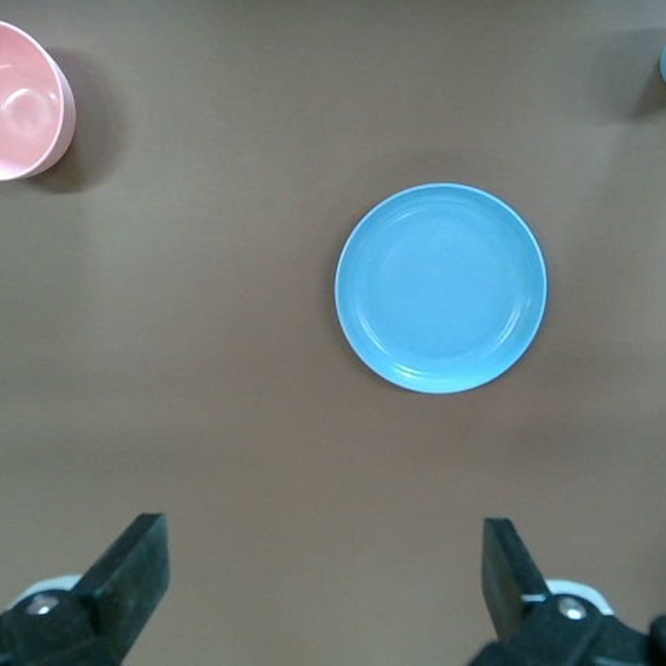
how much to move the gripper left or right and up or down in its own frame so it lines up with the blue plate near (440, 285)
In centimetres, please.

right 8.8 cm and up 6.6 cm

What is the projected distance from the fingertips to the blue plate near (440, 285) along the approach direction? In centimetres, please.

37.2 cm

